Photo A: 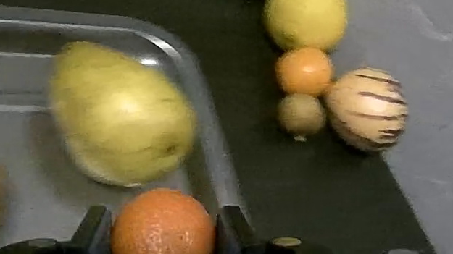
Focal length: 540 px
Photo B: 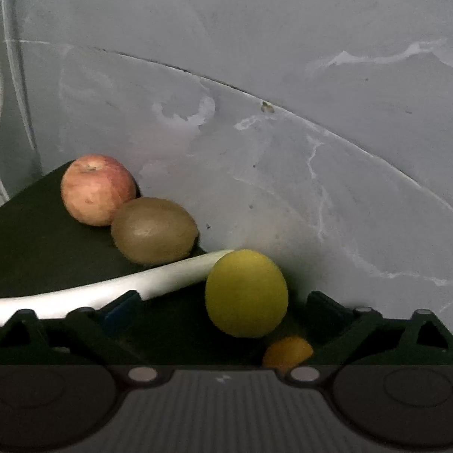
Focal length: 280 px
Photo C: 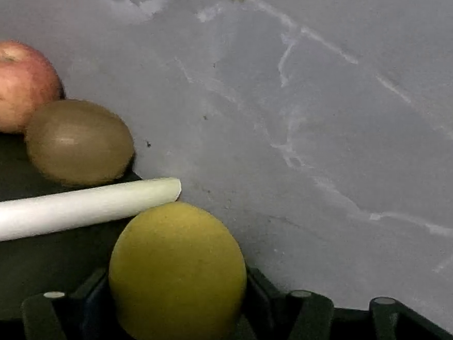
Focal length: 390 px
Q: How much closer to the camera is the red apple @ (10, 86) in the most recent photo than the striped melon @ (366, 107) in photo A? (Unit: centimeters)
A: 9.5 centimeters
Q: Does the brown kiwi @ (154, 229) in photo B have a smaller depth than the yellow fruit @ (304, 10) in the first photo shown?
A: yes
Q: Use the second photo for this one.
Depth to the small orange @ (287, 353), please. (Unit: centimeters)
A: about 15.6 centimeters
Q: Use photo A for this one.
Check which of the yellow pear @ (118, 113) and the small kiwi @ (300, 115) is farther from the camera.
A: the small kiwi
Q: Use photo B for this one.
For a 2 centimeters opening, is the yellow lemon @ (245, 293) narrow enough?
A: no
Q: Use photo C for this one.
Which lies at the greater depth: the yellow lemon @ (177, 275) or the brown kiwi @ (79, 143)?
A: the brown kiwi
